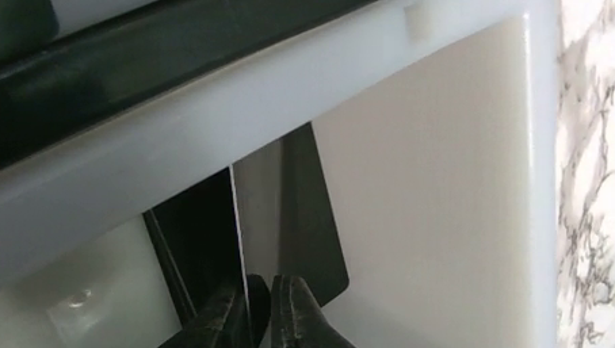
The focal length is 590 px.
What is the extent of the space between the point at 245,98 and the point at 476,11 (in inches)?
1.77

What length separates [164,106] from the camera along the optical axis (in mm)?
69

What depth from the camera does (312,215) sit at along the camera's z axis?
184mm

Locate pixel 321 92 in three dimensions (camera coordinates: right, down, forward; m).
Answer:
(0.002, -0.011, 0.082)

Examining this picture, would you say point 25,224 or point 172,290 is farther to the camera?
point 172,290

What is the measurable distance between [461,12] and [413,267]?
8.4 cm

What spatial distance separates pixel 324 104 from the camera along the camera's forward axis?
0.271 ft

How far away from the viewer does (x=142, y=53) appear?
0.066 metres

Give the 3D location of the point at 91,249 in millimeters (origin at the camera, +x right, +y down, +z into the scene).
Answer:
(-55, 19, 146)

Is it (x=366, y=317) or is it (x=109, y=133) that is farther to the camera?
(x=366, y=317)

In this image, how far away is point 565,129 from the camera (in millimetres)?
278

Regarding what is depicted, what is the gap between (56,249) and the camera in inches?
2.52

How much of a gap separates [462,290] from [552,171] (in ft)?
0.134

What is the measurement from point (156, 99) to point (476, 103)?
0.071m

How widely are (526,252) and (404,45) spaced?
6.5 centimetres

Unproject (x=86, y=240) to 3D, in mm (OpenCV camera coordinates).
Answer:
(-25, 8, 66)

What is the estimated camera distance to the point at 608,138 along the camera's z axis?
0.307m

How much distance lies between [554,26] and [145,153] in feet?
0.270

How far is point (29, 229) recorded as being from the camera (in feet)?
0.203

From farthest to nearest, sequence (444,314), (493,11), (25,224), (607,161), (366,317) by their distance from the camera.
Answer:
(607,161), (366,317), (444,314), (493,11), (25,224)

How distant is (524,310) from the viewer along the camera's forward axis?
138 mm

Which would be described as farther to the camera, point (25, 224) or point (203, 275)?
point (203, 275)

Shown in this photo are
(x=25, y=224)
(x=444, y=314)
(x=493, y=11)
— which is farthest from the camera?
(x=444, y=314)
